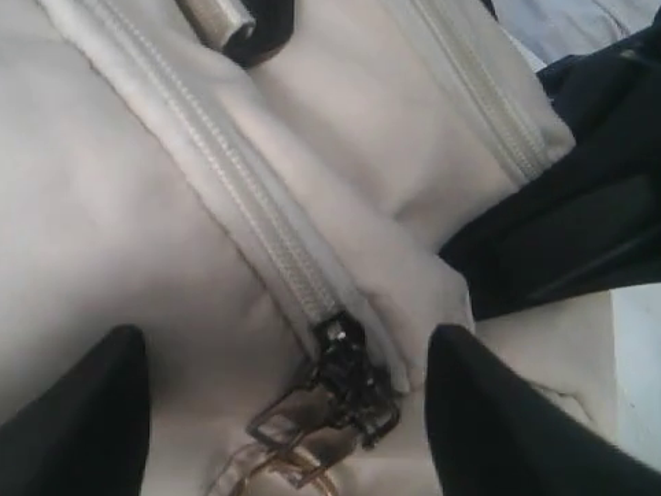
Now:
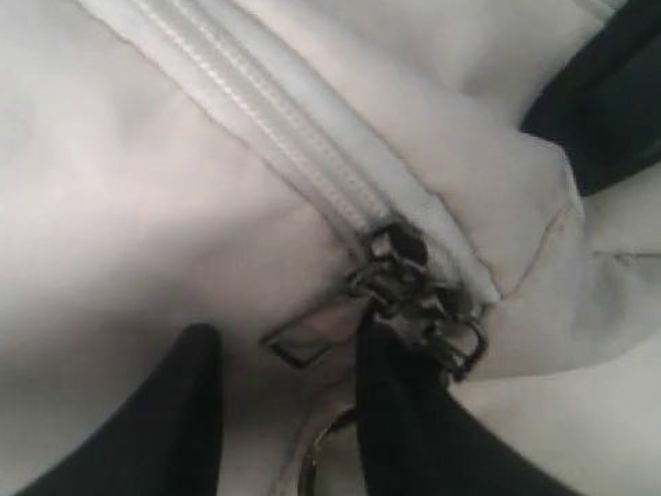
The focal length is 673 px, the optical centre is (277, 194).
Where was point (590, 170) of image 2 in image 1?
[485, 301]
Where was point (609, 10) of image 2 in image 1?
[524, 179]
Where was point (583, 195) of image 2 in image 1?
[476, 318]
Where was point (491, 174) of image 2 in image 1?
[410, 290]
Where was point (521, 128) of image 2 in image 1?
[439, 253]
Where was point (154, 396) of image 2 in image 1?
on the gripper
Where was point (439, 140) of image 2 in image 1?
[377, 254]
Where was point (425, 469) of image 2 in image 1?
on the gripper
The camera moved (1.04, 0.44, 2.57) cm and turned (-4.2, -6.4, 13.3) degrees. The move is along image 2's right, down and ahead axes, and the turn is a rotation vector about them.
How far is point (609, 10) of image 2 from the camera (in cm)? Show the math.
Same point in image 1: (524, 179)
Lens distortion: small
Corrected for the turn = (524, 179) rotated by (4.2, 6.4, -13.3) degrees = (598, 59)
Disparity in y = 59 - 10 = 49 px
Pixels from centre = 59 - 194 = -135 px
Depth = (focal length × move down - pixels from centre × move ahead) / disparity = (673 × 0.44 - (-135) × 2.57) / 49 = (296.12 - (-346.95)) / 49 = 643.07 / 49 = 13.1 cm
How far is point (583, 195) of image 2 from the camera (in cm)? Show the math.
Same point in image 1: (476, 318)
Lens distortion: small
Corrected for the turn = (476, 318) rotated by (4.2, 6.4, -13.3) degrees = (577, 213)
Disparity in y = 213 - 195 = 18 px
Pixels from centre = 213 - 194 = 19 px
Depth = (focal length × move down - pixels from centre × move ahead) / disparity = (673 × 0.44 - 19 × 2.57) / 18 = (296.12 - 48.83) / 18 = 247.29 / 18 = 13.7 cm
